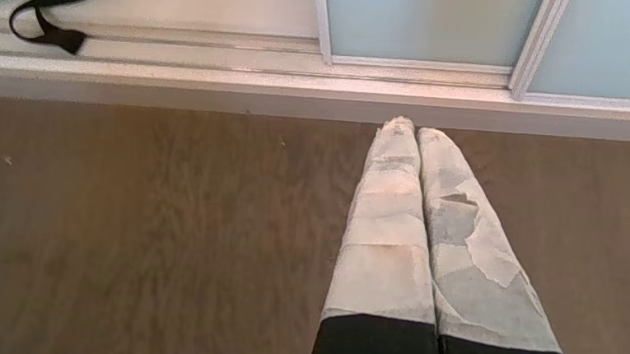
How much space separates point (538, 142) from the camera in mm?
811

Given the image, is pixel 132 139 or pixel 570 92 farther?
pixel 132 139

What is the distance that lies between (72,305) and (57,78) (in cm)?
34.9

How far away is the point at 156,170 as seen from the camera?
0.832 metres

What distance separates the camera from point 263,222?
785mm

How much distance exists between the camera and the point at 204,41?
83.6 centimetres

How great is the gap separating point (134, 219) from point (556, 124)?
0.654 m

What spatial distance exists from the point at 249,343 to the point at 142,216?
0.249 meters

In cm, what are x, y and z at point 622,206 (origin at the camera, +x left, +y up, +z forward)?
(-46.6, -4.5, 76.0)

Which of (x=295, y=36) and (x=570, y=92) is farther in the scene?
(x=295, y=36)

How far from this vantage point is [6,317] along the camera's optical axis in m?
0.749

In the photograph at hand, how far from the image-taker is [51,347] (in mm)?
729

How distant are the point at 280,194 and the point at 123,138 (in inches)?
10.61

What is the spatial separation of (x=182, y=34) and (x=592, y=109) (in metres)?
0.635

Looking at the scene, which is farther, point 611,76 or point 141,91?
point 141,91

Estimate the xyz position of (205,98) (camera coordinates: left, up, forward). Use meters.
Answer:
(0.169, 0.123, 0.847)

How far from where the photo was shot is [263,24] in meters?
0.840

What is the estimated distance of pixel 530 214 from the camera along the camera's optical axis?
0.763 metres

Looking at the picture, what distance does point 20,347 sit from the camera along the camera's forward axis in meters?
0.732

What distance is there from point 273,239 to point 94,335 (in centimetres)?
26.6

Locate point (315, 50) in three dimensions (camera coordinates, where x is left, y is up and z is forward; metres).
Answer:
(-0.002, 0.194, 0.817)
